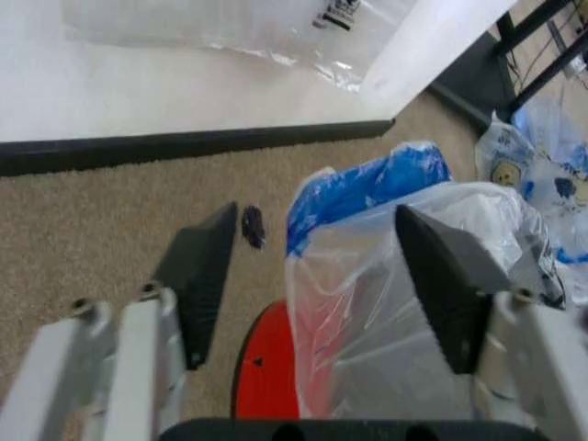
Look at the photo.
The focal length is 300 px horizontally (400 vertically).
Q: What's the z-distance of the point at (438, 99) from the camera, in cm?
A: 100.8 centimeters.
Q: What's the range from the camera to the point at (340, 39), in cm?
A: 33.8 centimeters.
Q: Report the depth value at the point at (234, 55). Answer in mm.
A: 357 millimeters.
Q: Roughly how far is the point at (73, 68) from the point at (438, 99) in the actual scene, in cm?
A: 102.8 centimeters.
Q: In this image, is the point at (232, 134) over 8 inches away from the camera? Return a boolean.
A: True
